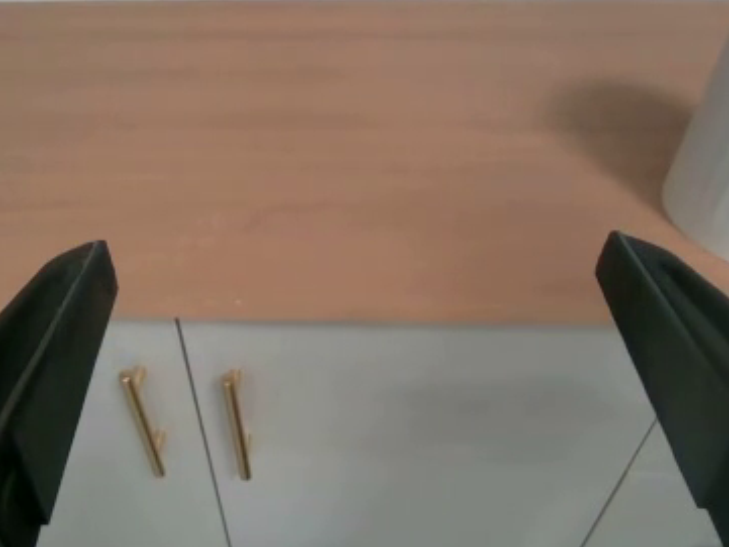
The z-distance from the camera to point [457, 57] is 31.1 inches.
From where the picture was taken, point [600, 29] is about 34.2 inches away.
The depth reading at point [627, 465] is 25.6 inches.
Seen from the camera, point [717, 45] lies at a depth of 32.4 inches.
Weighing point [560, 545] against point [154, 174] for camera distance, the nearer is point [154, 174].
